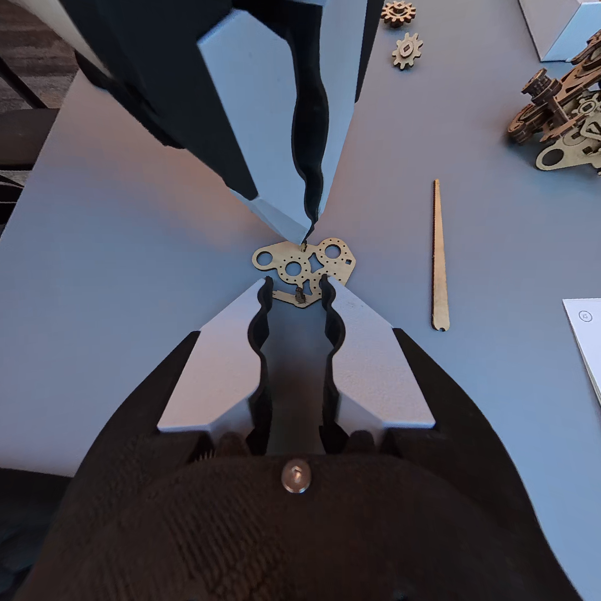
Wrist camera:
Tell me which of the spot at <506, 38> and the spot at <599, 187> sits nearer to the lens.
The nearer one is the spot at <599, 187>.
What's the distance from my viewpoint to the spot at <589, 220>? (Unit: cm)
Maybe 15.9 cm.
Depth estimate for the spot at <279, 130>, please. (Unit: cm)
The depth is 7.6 cm.
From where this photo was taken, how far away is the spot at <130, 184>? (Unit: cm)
I'd say 18.7 cm.
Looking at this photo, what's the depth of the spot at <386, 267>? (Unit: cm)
Close to 15.7 cm.
